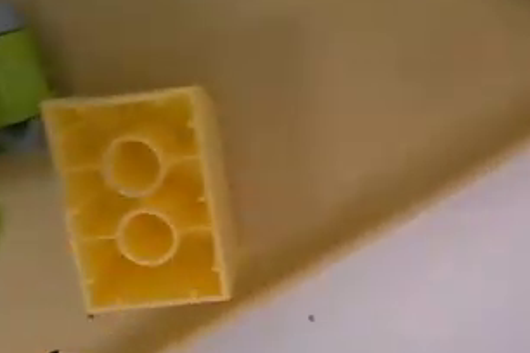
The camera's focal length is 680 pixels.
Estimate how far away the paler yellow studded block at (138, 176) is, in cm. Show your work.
True size: about 4.8 cm
Opposite edges: (130, 95), (151, 305)
Apparent size = sqrt((151 - 130)^2 + (305 - 95)^2) = 211 px
Depth = focal length * true size / apparent size = 680 * 4.8 / 211 = 15.5 cm
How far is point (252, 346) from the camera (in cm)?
18.3
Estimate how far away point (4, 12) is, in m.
0.14
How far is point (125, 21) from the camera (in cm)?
15.8
